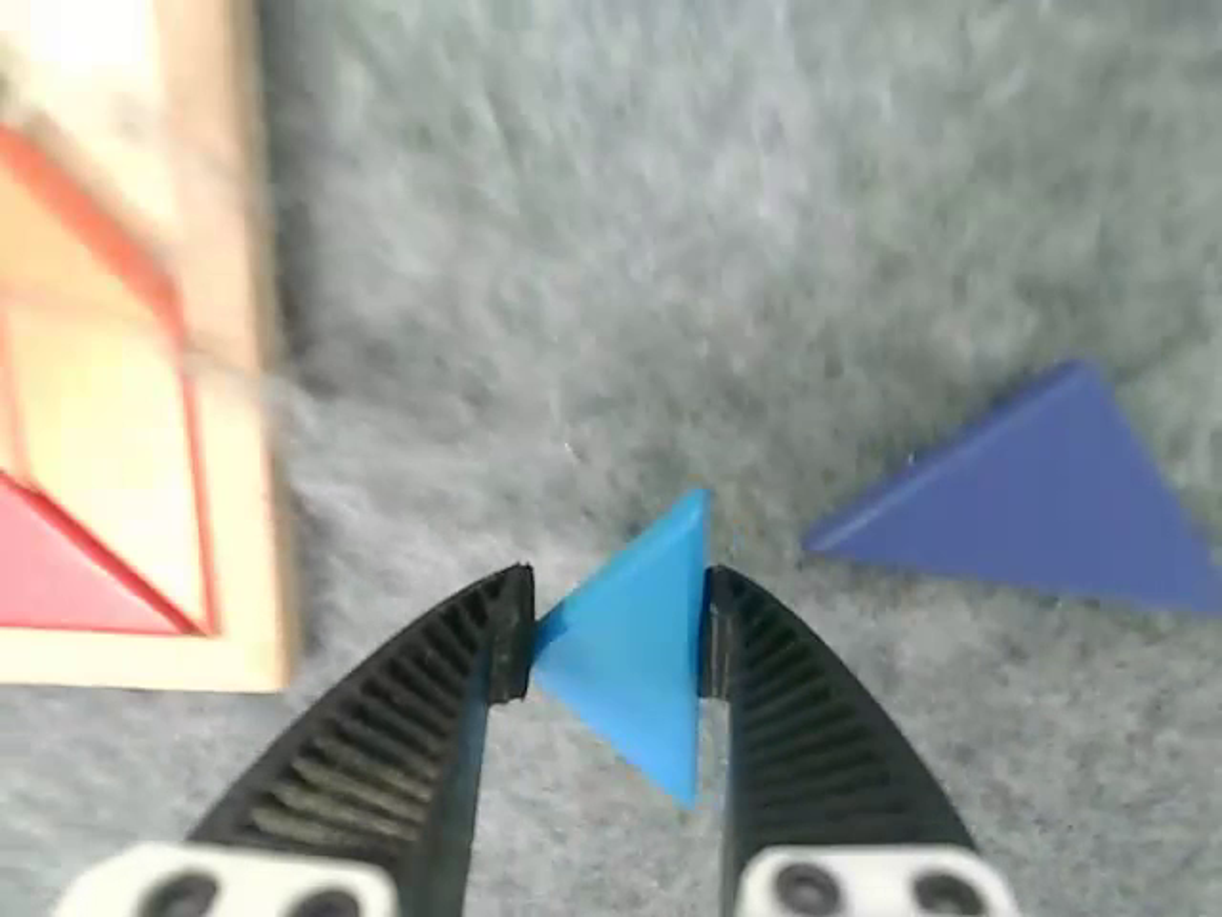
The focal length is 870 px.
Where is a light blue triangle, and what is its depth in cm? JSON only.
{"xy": [634, 660], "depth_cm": 11.9}
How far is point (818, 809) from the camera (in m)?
0.084
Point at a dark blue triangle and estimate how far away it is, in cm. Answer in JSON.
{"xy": [1032, 501], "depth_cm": 12.8}
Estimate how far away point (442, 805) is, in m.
0.084
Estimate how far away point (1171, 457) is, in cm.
13.5
